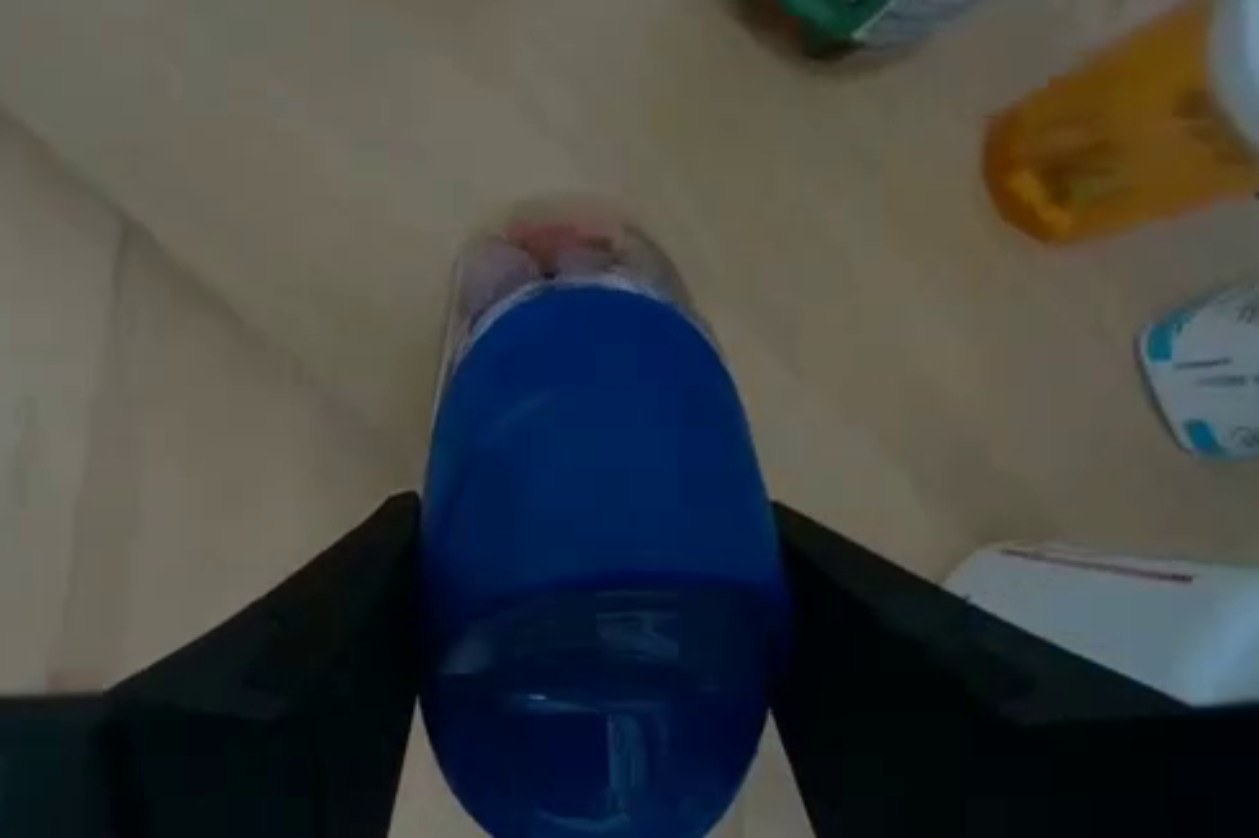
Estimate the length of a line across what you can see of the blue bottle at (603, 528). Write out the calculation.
Physical size: about 3.5 cm
Opposite edges: (425, 528), (772, 528)
Apparent size = 772 - 425 = 347 px
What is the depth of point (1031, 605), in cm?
16.7
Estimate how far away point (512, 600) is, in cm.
7.7
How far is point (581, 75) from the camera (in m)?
0.19
